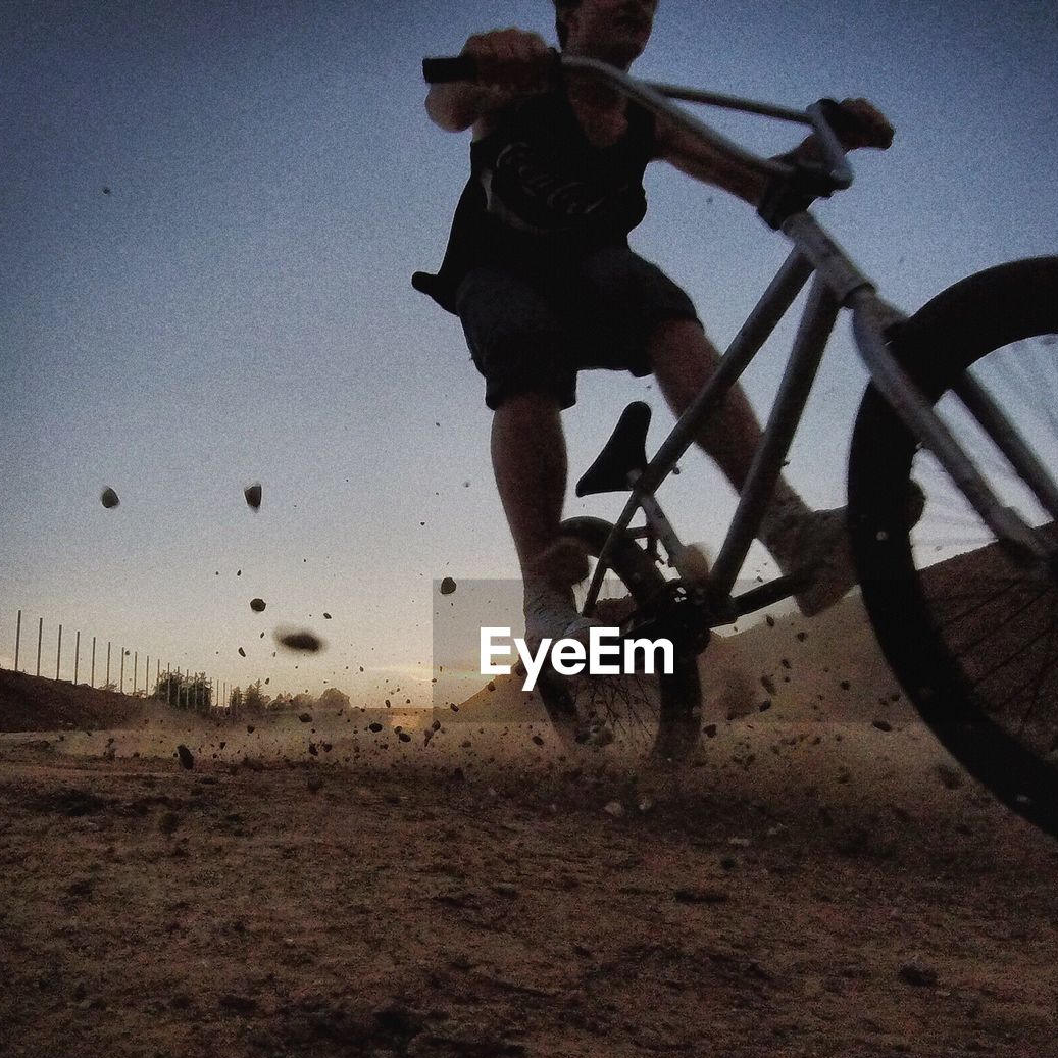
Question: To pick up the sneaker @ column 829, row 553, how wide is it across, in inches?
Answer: 5.1 inches

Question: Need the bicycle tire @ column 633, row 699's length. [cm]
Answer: 50.2 centimeters

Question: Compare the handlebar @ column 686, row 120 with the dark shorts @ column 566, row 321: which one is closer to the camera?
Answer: The handlebar

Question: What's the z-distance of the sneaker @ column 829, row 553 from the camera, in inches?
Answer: 82.4 inches

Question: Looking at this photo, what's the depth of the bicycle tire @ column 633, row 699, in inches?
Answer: 115.0 inches

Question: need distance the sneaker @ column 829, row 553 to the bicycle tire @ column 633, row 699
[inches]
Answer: 35.9 inches

